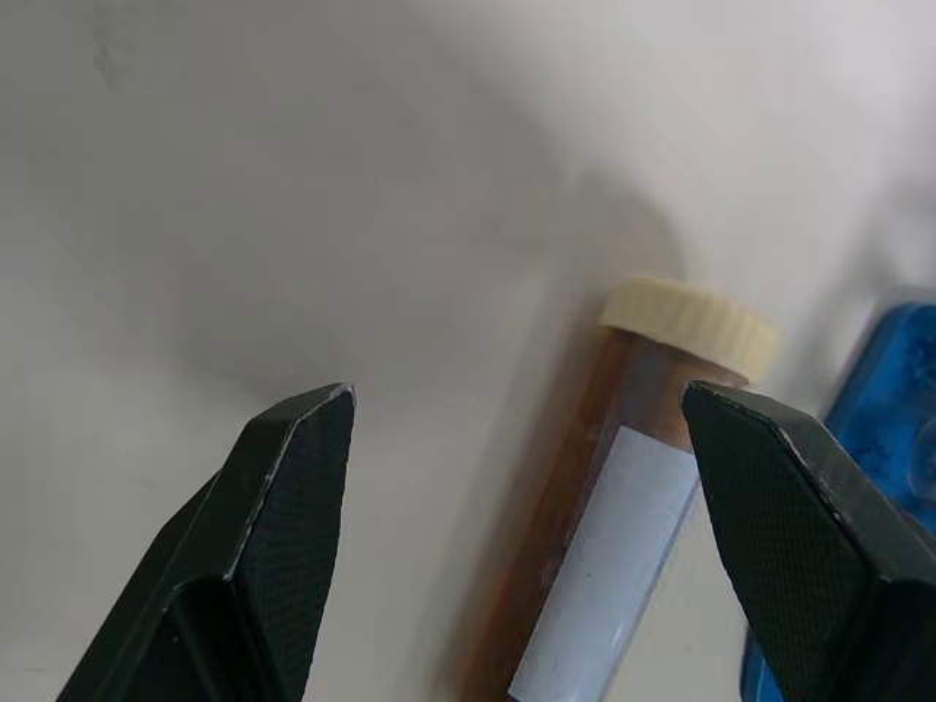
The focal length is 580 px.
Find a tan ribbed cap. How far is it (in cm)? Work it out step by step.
Position in the image: (688, 318)
Opposite edges: (614, 291), (773, 355)
Size in the image = √((773 - 614)² + (355 - 291)²) = 171 px
Physical size ≈ 3.7 cm
Depth = focal length · physical size / size in the image = 580 · 3.7 / 171 = 12.5 cm
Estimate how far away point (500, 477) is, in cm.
13.4
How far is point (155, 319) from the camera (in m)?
0.102
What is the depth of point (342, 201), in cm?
11.0
